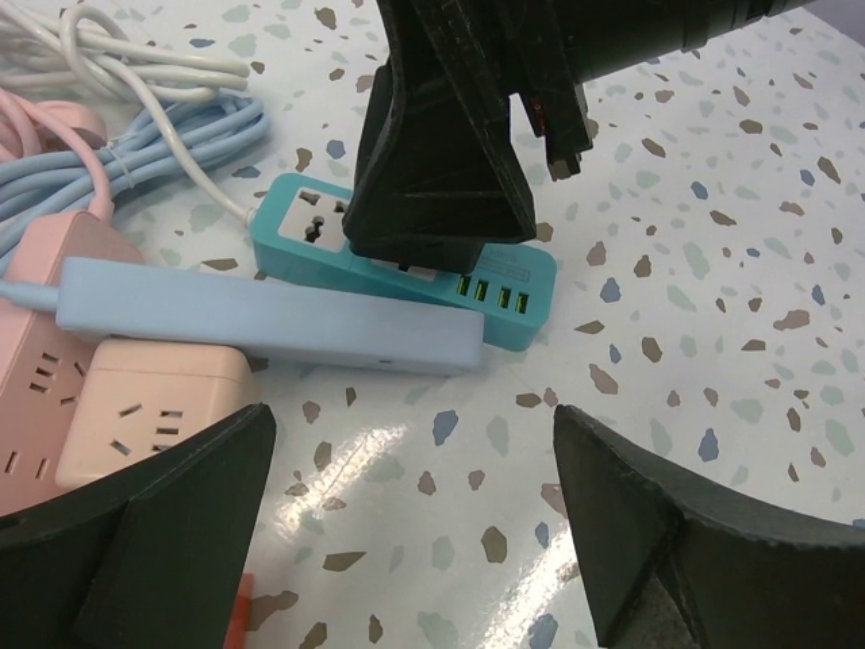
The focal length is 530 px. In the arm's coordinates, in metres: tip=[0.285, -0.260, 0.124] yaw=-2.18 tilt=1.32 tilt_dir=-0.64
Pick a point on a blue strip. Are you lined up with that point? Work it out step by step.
Blue strip: pixel (270, 319)
Spot straight below the gripper: (390, 491)
Error right in the image: about -0.054 m
Error up in the image: about 0.054 m
Image right, in the arm's axes = (cos(yaw), sin(yaw)) = (cos(-2.18), sin(-2.18)) = (-0.572, -0.820)
Image up, in the arm's axes = (-sin(yaw), cos(yaw)) = (0.820, -0.572)
Move = error right * image right + error up * image up = -0.054 * (-0.572, -0.820) + 0.054 * (0.820, -0.572) = (0.075, 0.013) m
Target = tip + move = (0.285, -0.260) + (0.075, 0.013) = (0.360, -0.247) m
Distance to move = sqrt(0.075^2 + 0.013^2) = 0.076 m
Lined up (within 0.02 m)? 0.076 >= 0.02, so no
